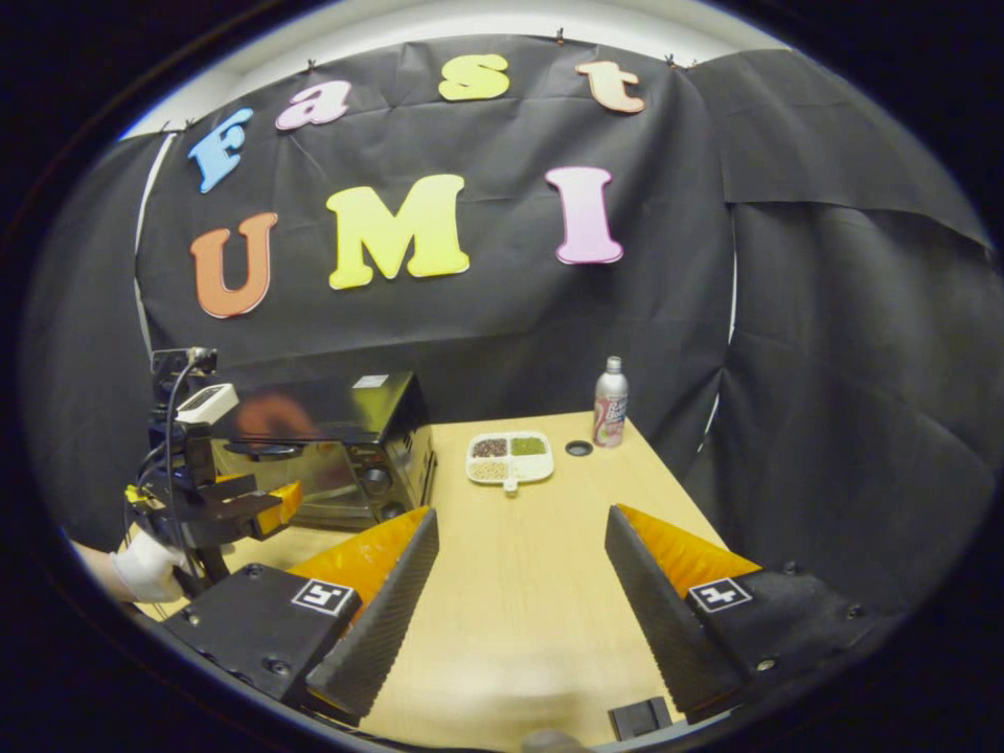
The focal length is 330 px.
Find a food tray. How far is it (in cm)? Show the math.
Position in the image: (506, 458)
Opposite edges: (465, 464), (552, 459)
Span in the image = sqrt((552 - 465)^2 + (464 - 459)^2) = 87 px
Real span: about 15.7 cm
Distance = focal length * real span / span in the image = 330 * 15.7 / 87 = 59.6 cm
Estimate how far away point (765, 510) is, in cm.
63.4
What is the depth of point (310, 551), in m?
0.354
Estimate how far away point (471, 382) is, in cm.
81.2
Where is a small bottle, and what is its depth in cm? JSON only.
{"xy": [613, 388], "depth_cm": 58.3}
